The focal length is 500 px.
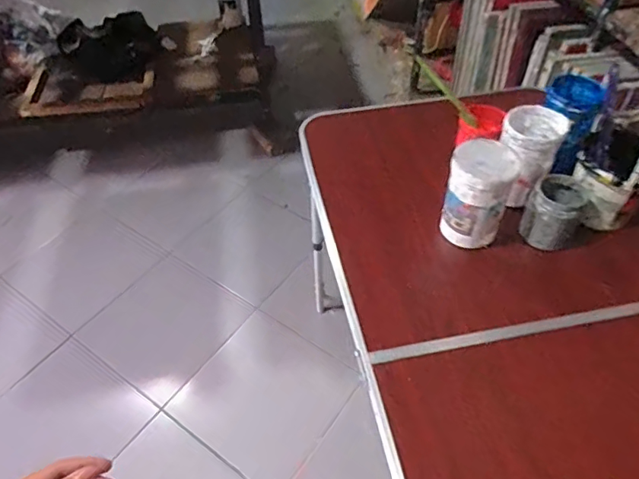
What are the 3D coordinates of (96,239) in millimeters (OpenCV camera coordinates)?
(-775, 1, 1737)

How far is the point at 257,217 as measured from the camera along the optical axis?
69.08 inches

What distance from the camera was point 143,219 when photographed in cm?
179.6

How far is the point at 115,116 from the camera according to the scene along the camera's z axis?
76.22 inches

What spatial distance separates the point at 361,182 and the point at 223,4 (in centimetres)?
146.3

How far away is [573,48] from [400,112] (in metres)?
0.588

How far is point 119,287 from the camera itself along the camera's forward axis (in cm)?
162.4

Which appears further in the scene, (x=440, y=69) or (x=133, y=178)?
(x=440, y=69)

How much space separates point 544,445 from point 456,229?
1.073 feet

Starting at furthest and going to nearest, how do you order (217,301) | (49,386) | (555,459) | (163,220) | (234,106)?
(234,106) → (163,220) → (217,301) → (49,386) → (555,459)

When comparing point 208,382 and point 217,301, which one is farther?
point 217,301

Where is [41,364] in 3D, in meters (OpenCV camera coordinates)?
(-0.800, 0.360, 1.440)

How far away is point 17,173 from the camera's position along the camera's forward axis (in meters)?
2.035

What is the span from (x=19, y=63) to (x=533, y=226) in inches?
76.35

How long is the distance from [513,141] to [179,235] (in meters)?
1.269

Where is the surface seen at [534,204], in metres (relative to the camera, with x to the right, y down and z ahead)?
(0.327, -0.053, 0.760)

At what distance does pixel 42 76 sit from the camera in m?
1.838

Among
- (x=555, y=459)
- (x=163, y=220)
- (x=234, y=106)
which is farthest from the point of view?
(x=234, y=106)

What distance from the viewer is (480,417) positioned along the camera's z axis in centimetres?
65.9

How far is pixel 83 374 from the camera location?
1.450 m

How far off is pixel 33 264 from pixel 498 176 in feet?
5.045

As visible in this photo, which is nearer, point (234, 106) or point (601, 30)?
point (601, 30)

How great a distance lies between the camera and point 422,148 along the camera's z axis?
3.340 feet
